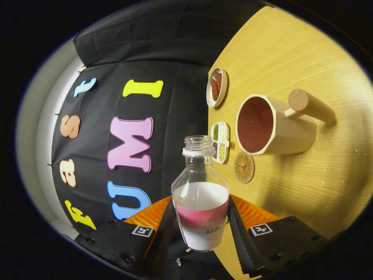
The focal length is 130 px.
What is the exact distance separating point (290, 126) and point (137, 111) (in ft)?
2.58

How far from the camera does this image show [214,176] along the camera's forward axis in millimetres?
113

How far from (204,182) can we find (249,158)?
0.23 m

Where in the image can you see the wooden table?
(324,163)

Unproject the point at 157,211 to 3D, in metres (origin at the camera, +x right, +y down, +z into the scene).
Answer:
(-0.030, 0.077, 0.102)

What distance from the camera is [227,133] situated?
1.372 ft

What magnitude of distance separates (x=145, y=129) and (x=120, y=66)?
2.494ft

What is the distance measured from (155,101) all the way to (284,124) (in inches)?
30.75

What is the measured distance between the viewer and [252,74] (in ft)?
0.97

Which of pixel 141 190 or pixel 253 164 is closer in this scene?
pixel 253 164

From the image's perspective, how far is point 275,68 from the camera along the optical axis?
0.20 m

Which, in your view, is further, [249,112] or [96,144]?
[96,144]

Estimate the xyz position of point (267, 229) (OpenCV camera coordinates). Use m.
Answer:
(0.052, 0.070, 0.051)

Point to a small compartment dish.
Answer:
(220, 142)

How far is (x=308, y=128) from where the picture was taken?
0.10 meters

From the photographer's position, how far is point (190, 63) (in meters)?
0.87

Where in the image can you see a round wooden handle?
[310, 105]

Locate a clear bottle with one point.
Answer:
(199, 194)

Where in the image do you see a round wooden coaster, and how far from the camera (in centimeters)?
[244,167], 29.8 centimeters

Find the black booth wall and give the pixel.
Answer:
[145,50]

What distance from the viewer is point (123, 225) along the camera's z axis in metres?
0.07

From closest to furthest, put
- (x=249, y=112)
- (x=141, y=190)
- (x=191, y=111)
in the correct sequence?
(x=249, y=112) < (x=141, y=190) < (x=191, y=111)

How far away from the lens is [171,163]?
0.70 metres
